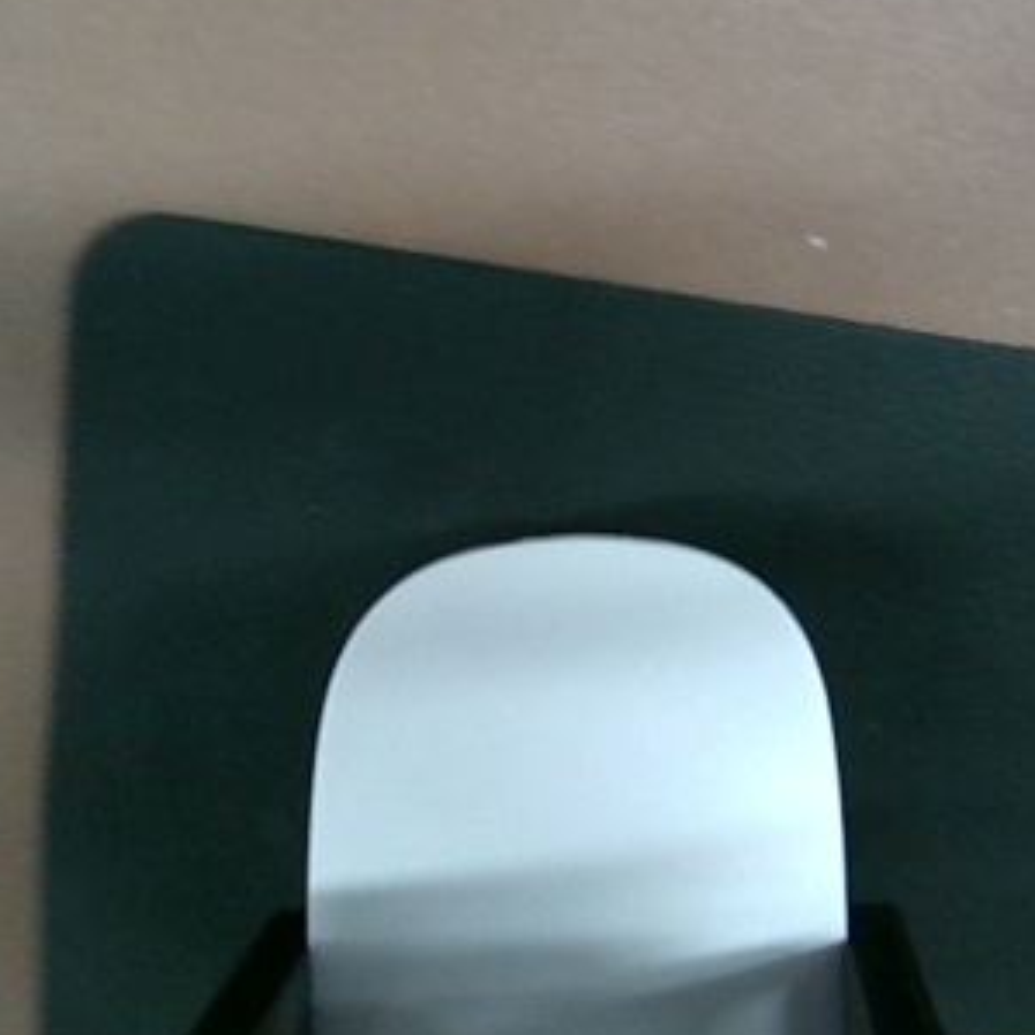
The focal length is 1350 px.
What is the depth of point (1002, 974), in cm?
19.1
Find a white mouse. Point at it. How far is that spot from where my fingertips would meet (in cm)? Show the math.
Where the fingertips would meet: at (587, 968), depth ~ 16.4 cm
White mouse: at (579, 759), depth ~ 14.2 cm
Forward = object depth - fingertip depth = 14.2 - 16.4 = -2.2 cm
Right of the fingertips ~ 0.1 cm
Down from the fingertips ~ -3.1 cm
Distance = sqrt(forward**2 + right**2 + down**2) = sqrt((-2.2)**2 + 0.1**2 + (-3.1)**2) = 3.8 cm
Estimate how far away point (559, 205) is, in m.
0.163
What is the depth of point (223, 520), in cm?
17.2
